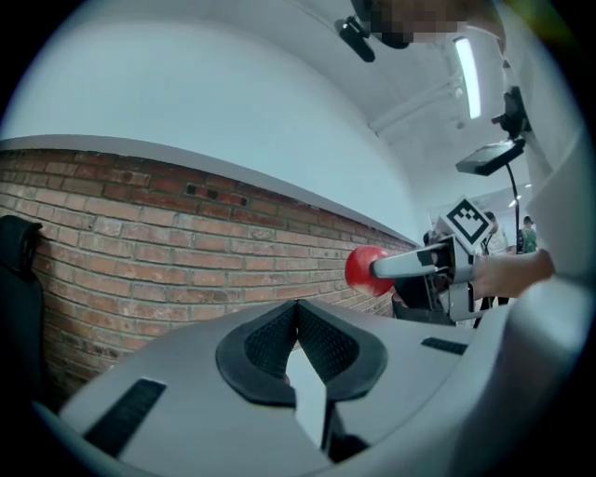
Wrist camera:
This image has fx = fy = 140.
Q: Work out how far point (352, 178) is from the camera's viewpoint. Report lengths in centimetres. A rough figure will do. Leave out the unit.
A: 77
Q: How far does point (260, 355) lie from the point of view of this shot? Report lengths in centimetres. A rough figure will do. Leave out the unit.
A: 7
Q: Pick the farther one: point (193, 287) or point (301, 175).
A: point (301, 175)
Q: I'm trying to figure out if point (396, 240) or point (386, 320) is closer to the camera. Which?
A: point (386, 320)
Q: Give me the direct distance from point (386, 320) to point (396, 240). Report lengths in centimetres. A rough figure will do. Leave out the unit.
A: 185
